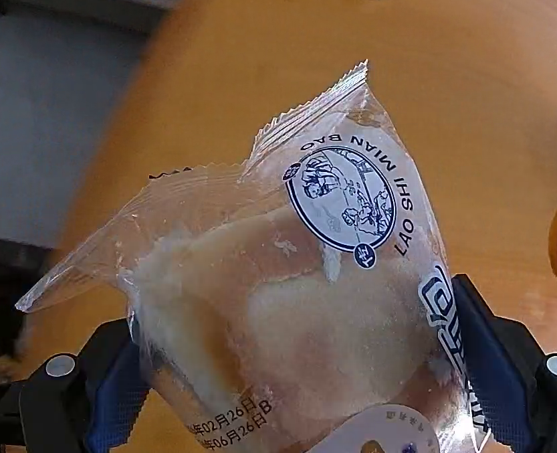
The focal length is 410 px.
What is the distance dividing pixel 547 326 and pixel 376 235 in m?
0.206

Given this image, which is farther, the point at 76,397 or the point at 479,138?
the point at 479,138

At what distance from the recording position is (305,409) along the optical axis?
76mm

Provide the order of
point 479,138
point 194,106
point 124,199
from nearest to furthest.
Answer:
point 124,199
point 194,106
point 479,138

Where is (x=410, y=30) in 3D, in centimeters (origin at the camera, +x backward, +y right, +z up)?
(-28.3, 10.1, 15.1)

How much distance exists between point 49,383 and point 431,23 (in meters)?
0.343

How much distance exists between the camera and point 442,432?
78 mm

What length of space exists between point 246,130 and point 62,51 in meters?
1.061

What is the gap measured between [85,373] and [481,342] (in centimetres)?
8.3

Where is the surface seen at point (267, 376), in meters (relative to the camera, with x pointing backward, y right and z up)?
(-0.076, -0.002, -0.029)

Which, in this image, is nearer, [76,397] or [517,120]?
[76,397]

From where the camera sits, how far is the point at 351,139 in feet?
0.292

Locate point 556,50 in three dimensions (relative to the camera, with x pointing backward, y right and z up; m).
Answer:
(-0.338, 0.295, 0.183)

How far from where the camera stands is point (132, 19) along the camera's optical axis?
82.0 cm

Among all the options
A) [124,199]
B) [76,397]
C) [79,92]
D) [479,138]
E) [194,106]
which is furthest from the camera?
[79,92]

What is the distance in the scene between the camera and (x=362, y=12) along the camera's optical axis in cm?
27.8

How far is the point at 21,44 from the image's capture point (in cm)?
95.8

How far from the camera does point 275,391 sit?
0.076 metres

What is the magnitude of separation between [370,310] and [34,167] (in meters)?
0.997

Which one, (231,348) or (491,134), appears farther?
(491,134)

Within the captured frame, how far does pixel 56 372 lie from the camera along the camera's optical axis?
0.073 meters

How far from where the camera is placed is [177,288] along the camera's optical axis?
0.076 metres

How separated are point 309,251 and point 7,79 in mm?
1198
